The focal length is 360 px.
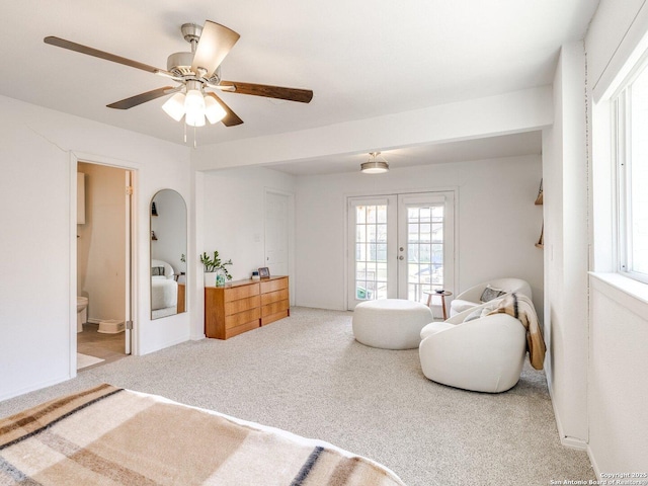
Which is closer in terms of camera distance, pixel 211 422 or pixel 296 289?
pixel 211 422

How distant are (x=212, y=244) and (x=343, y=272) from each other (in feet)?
7.85

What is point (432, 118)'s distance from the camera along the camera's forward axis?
313 centimetres

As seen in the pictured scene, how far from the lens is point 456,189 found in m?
5.39

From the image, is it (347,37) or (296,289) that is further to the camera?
(296,289)

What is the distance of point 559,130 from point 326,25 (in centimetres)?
156

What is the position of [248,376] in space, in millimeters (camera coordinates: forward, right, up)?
(3252, -689, -1216)

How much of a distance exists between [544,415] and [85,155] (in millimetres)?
4416

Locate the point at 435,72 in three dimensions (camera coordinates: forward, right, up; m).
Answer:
(2.49, 0.78, 1.19)

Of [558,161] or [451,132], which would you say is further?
[451,132]

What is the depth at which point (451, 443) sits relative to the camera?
2162 mm

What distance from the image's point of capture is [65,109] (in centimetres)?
314

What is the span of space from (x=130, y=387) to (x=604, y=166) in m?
3.71

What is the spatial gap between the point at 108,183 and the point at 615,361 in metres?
5.74

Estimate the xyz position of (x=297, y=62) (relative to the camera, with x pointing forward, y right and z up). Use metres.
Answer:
(2.32, -0.17, 1.18)

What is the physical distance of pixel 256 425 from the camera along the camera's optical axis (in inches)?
49.0

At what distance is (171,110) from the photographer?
210 cm

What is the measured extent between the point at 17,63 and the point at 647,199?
3.61m

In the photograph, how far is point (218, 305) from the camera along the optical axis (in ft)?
14.6

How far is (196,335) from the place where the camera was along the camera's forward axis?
4484 millimetres

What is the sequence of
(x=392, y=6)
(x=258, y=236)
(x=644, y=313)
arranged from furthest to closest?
(x=258, y=236) > (x=392, y=6) > (x=644, y=313)

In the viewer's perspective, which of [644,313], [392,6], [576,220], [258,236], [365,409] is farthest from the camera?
[258,236]

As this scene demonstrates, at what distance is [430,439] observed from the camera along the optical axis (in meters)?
2.21
